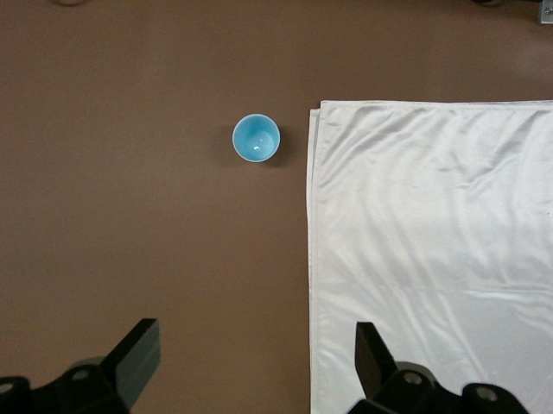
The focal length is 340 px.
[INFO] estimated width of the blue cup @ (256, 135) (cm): 7.9
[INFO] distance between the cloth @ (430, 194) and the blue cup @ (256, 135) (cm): 33.9
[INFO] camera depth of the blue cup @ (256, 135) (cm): 60.6
